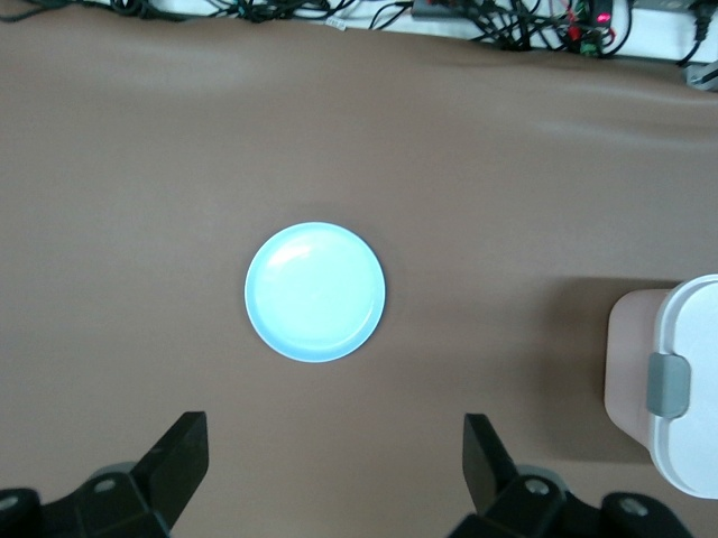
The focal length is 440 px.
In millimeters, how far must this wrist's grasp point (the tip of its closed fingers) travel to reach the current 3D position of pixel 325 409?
453

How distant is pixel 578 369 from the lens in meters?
0.604

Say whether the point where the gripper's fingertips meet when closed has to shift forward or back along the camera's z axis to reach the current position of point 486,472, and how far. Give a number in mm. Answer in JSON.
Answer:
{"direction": "back", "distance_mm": 42}

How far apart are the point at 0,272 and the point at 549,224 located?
75.7 cm

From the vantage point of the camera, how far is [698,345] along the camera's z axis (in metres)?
0.449

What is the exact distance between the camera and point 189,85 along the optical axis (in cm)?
59.2

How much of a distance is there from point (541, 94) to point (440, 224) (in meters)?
0.231

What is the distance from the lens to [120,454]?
0.593 meters

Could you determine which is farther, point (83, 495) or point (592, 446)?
point (592, 446)

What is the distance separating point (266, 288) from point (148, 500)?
0.485 m

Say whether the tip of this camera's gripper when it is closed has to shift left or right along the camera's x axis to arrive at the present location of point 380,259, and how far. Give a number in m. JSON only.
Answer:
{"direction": "right", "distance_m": 0.035}

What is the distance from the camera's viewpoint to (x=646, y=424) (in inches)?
19.07

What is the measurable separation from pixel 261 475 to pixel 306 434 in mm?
85

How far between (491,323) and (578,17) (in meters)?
0.440

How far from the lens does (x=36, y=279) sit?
1.936 ft

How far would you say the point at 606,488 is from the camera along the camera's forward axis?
60.6 cm

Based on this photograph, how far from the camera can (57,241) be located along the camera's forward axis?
1.937 feet

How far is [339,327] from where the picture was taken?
1.945 feet

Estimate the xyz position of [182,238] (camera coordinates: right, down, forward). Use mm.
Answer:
(-247, -49, 593)

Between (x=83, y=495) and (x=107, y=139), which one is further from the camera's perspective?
(x=107, y=139)

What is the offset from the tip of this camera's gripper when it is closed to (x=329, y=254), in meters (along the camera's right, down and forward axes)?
(-0.035, -0.088, 0.426)

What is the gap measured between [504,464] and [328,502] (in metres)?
0.556

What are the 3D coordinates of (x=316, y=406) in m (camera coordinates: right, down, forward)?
(-0.063, 0.182, 0.597)

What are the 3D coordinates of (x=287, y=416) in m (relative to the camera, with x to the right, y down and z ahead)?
(-0.103, 0.196, 0.597)

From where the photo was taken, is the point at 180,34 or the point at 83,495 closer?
the point at 83,495
